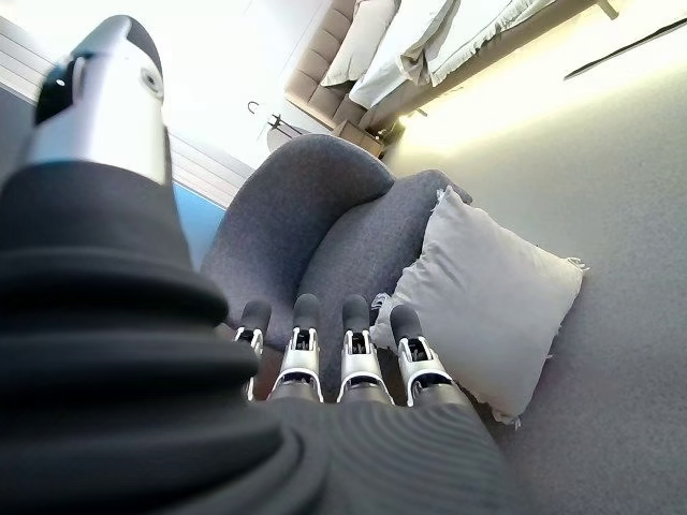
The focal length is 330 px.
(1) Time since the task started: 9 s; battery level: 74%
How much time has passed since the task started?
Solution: 9 s
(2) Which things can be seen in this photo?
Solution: A robot hand, a grey upholstered chair, a pale cushion with tasselled corners, a bed with pillows and a grey floor are in view.
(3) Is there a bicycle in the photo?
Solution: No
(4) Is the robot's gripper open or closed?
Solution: Open
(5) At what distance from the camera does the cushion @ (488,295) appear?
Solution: 673 mm
